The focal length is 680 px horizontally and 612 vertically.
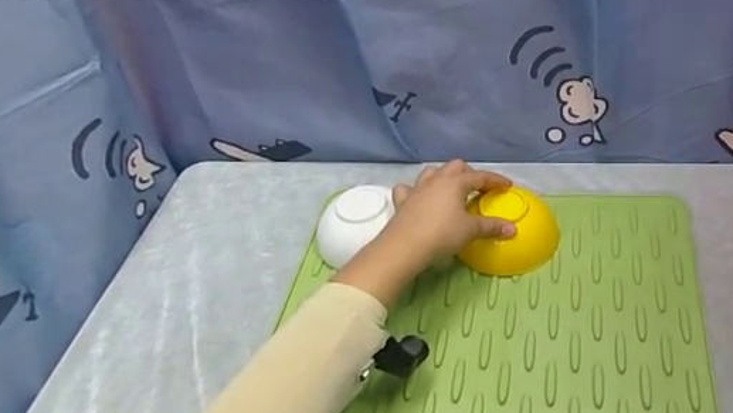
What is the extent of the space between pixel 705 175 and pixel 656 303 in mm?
193

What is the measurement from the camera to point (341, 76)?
2.481ft

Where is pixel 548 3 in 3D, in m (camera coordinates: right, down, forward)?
(0.181, -0.229, 0.657)

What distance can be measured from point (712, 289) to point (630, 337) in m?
0.103

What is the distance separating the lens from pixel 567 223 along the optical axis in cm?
71.0

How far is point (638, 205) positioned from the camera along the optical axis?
695 millimetres

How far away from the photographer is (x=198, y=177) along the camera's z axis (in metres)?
0.901

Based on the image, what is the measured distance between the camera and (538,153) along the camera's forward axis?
780 millimetres

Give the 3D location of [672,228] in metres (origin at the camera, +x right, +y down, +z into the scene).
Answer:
(0.317, 0.030, 0.675)

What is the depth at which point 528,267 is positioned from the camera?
688 mm

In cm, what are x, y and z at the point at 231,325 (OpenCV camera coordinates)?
(-12.2, 12.3, 73.4)

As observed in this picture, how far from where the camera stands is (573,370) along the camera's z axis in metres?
0.601

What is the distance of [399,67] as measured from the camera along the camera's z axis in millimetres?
736

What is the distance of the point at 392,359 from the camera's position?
56.2cm

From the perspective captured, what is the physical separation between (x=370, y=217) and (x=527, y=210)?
0.158 metres
